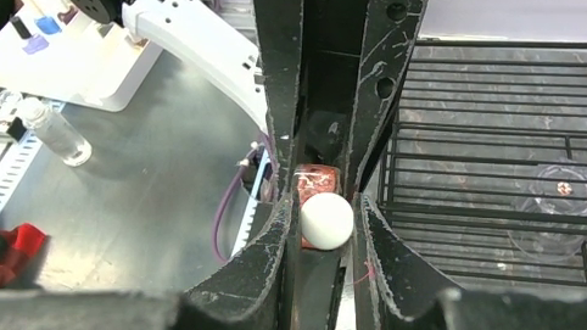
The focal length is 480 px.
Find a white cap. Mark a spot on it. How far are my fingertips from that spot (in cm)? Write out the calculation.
Where the fingertips would meet: pixel (330, 207), depth ≈ 14.9 cm
White cap: pixel (326, 213), depth ≈ 13.1 cm
Forward = object depth − fingertip depth = 13.1 − 14.9 = -1.8 cm
Right of the fingertips ≈ -0.1 cm
Down from the fingertips ≈ -0.1 cm
Straight-line distance = √(forward² + right² + down²) = √((-1.8)² + (-0.1)² + (-0.1)²) = 1.8 cm
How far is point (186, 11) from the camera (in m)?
0.468
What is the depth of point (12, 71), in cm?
73.5
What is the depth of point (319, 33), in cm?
20.9
